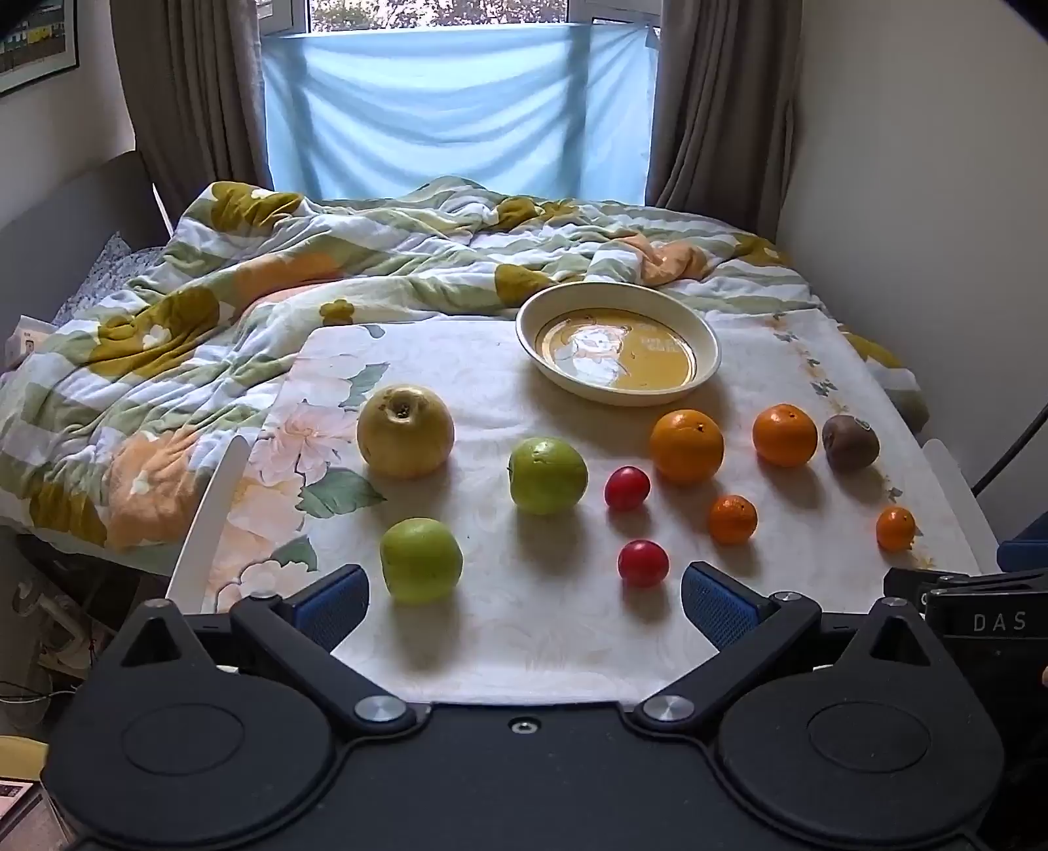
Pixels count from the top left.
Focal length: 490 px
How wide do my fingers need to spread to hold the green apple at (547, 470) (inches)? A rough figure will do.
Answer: 2 inches
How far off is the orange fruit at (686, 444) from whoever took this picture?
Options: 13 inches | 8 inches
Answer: 13 inches
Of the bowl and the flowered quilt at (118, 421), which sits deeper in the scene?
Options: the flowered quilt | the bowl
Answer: the flowered quilt
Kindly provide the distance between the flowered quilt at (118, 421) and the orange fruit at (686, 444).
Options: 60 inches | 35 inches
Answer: 35 inches
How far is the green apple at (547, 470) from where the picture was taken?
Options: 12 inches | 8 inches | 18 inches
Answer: 12 inches
